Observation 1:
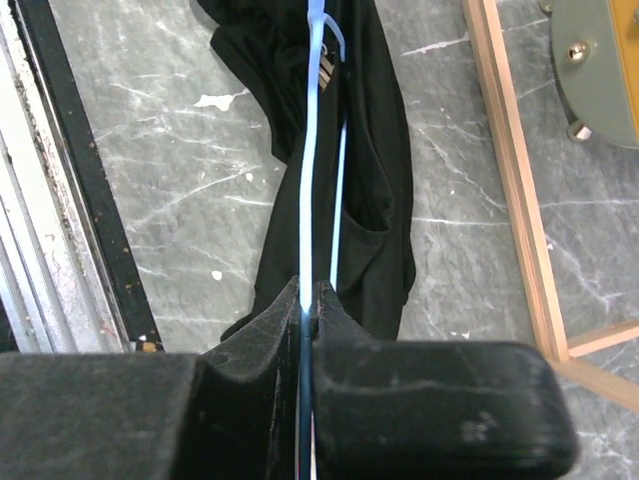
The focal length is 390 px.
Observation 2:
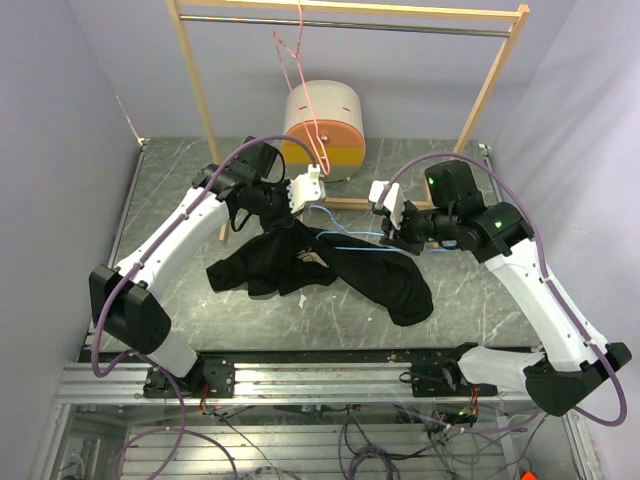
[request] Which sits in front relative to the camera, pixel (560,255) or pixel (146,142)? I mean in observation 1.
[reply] Pixel (146,142)
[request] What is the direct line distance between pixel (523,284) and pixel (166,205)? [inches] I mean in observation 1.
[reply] 16.2 inches
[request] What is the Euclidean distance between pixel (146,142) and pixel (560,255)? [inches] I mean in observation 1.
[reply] 19.1 inches
